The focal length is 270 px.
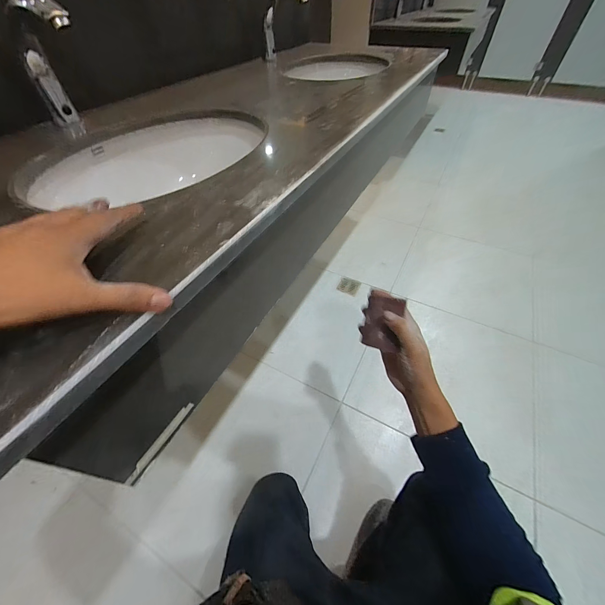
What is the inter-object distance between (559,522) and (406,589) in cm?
70.2

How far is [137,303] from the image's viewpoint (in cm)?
21.4

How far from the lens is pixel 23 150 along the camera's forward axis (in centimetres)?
46.2

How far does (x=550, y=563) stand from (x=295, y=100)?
1.411 meters

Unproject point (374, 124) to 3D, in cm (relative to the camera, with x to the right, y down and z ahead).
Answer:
(14.8, -36.4, 55.6)

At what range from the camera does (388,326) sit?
1.232ft

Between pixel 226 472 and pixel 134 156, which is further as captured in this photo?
pixel 226 472

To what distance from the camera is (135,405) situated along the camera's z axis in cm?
27.5

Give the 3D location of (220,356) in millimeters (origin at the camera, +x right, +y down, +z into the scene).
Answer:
(-118, 77, 392)

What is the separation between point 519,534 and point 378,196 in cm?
218.7

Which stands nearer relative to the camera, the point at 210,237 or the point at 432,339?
the point at 210,237

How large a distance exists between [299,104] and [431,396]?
0.653 m

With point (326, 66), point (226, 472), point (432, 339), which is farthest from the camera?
point (432, 339)

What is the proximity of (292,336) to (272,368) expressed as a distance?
17.3 centimetres

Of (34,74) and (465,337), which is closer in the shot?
(34,74)

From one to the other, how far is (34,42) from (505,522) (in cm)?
99.4

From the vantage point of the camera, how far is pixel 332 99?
2.035ft

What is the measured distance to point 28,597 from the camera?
2.284 ft

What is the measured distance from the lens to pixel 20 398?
0.595ft

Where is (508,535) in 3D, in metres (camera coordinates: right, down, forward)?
(0.247, 0.280, 0.327)

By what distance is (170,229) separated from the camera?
11.91 inches

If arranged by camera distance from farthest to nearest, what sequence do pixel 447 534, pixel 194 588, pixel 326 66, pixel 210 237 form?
pixel 326 66
pixel 194 588
pixel 447 534
pixel 210 237

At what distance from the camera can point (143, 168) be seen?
0.623 m
